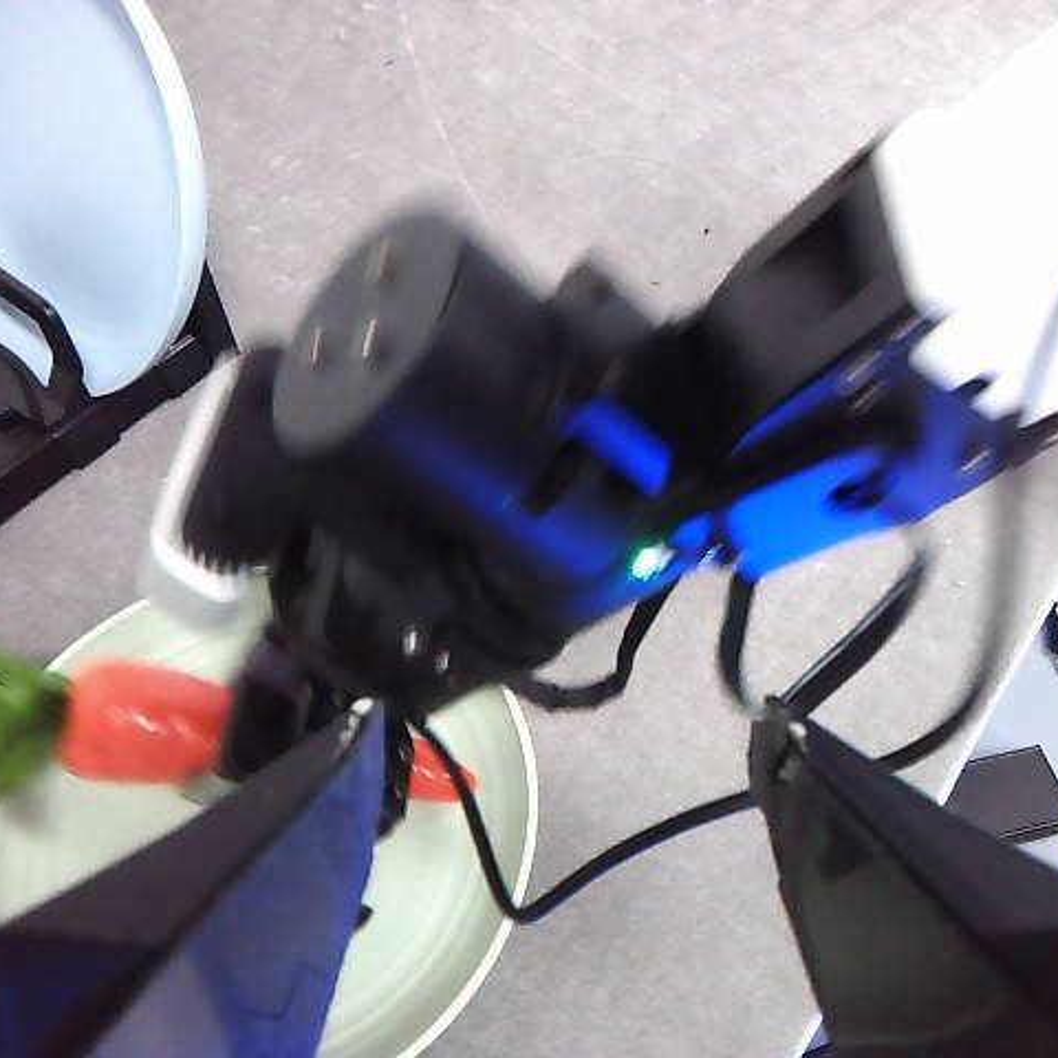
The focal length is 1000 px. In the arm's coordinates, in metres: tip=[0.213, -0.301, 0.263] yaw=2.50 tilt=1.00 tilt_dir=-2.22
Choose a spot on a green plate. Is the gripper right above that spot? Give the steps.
Green plate: pixel (430, 942)
Spot straight below the gripper: below the picture
Error right in the picture ≈ -0.047 m
Error up in the picture ≈ 0.037 m
Picture right, in the arm's axes = (cos(yaw), sin(yaw)) = (cos(2.50), sin(2.50)) = (-0.801, 0.598)
Picture up, in the arm's axes = (-sin(yaw), cos(yaw)) = (-0.598, -0.801)
Move = error right * picture right + error up * picture up = -0.047 * (-0.801, 0.598) + 0.037 * (-0.598, -0.801) = (0.016, -0.058) m
New position = tip + move = (0.213, -0.301) + (0.016, -0.058) = (0.229, -0.359) m
Length of the move = sqrt(0.016^2 + (-0.058)^2) = 0.060 m
Lined up (within 0.02 m)? 0.060 >= 0.02, so no
